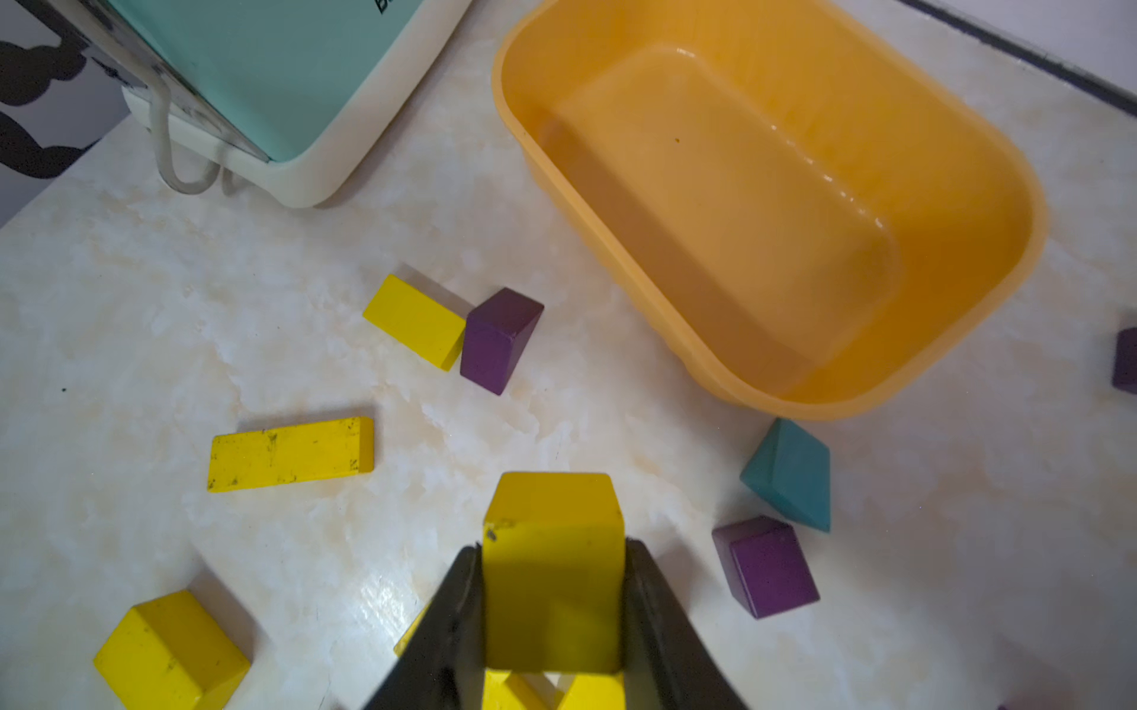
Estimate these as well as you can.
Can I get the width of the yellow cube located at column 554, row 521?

Maybe 1.2 in.

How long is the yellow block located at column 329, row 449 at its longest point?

3.7 in end to end.

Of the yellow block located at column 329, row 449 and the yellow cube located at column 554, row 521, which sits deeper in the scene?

The yellow block, by depth.

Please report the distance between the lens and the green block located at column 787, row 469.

Maybe 7.3 in.

